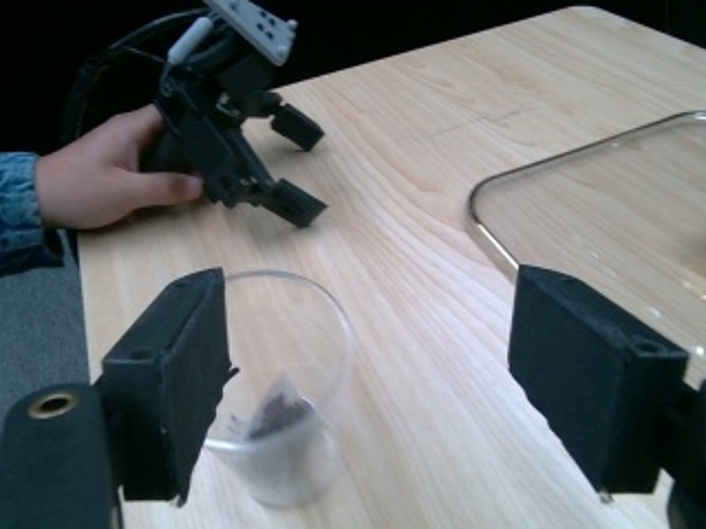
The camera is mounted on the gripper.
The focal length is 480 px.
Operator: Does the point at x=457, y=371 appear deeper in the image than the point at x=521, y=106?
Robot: Nope.
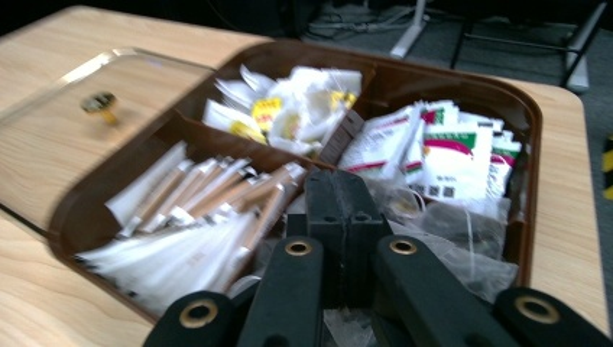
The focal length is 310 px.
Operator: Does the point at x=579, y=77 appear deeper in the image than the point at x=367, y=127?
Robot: Yep.
